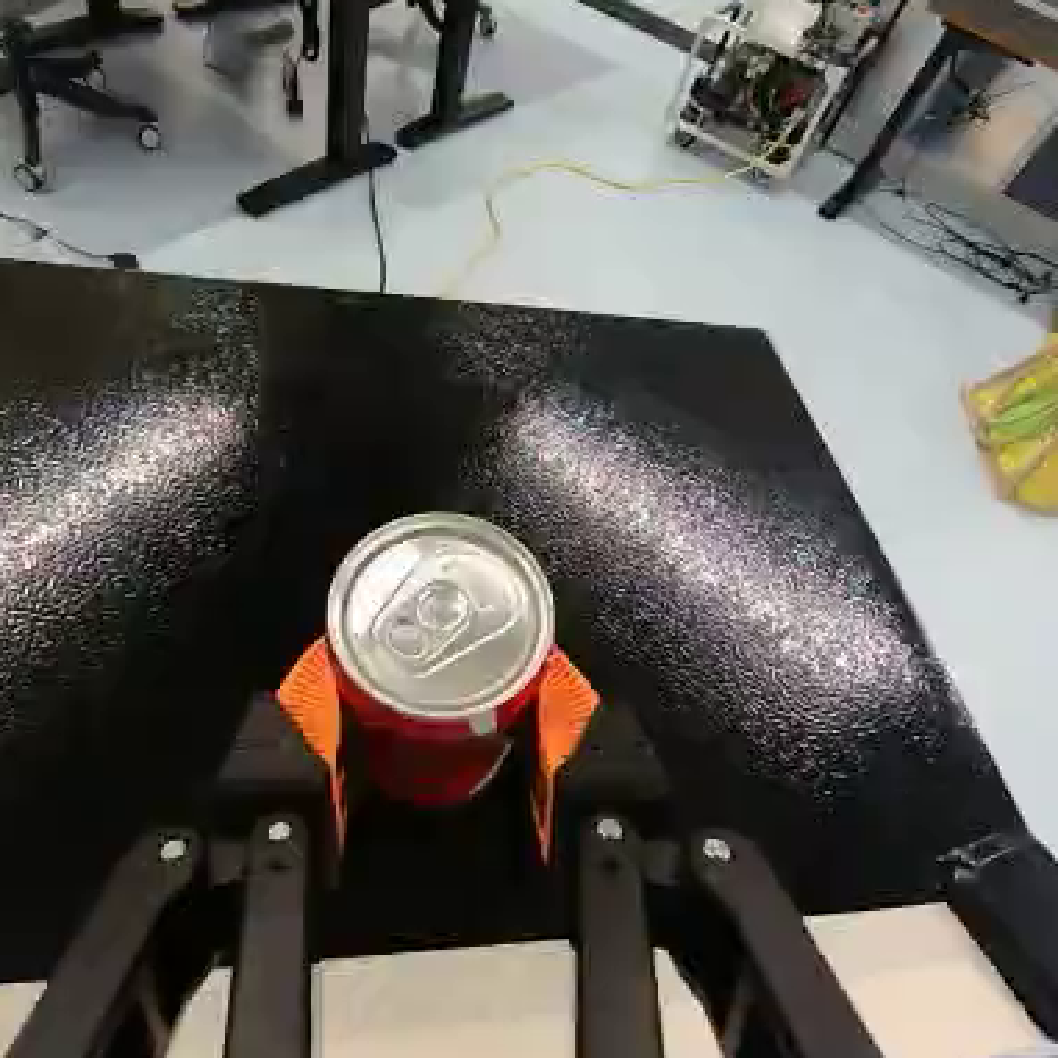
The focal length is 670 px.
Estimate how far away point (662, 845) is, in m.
0.13
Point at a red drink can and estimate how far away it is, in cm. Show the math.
Location: (442, 609)
Opposite edges: (336, 681), (553, 631)
Size in pixels = sqrt((553 - 336)**2 + (681 - 631)**2) = 223 px
Actual size ~ 5.4 cm
Distance = focal length * actual size / size in pixels = 670 * 5.4 / 223 = 16.2 cm
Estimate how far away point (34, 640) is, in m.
0.25
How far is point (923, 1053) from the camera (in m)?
0.22
